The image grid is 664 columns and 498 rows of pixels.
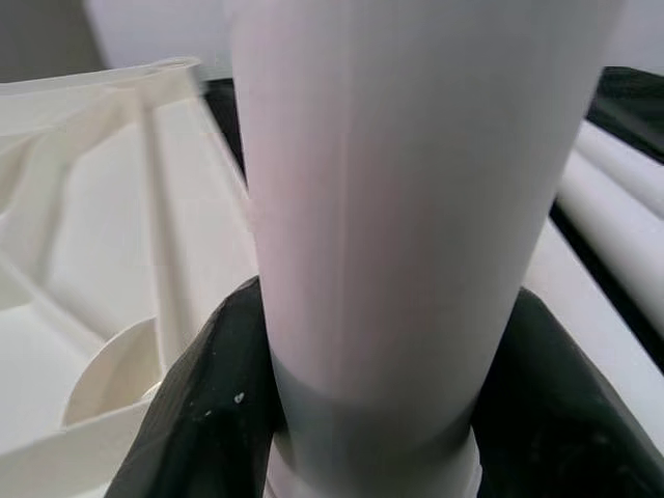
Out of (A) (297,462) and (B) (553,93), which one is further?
(A) (297,462)

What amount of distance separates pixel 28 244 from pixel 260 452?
7.62 inches

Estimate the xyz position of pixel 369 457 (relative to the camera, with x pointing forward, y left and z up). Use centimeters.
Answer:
(6.2, -0.6, -3.2)

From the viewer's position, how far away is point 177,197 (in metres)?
0.226

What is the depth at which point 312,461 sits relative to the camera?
67 mm

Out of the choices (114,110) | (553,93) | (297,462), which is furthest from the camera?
(114,110)

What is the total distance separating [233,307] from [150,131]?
0.293 metres

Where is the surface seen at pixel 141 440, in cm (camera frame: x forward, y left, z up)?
(5.7, 2.6, -2.7)

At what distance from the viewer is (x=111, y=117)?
35.5 centimetres

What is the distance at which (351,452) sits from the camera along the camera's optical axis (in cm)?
6.2

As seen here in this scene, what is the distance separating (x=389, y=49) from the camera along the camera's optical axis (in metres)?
0.042

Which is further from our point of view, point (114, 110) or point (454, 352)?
point (114, 110)

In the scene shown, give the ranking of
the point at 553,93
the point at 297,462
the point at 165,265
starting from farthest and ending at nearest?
the point at 165,265 → the point at 297,462 → the point at 553,93

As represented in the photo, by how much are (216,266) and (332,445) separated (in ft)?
0.405

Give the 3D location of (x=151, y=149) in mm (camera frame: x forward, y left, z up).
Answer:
(285, 123, 65)

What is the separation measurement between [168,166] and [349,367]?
0.241m

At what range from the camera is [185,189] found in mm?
234

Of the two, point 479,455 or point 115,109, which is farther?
point 115,109

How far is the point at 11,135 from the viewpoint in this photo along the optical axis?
30.2 centimetres

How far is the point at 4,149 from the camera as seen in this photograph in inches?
11.59

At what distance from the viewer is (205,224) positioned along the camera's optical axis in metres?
0.203

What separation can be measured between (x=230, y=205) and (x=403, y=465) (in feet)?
0.571

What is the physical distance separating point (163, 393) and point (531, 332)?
5.4cm
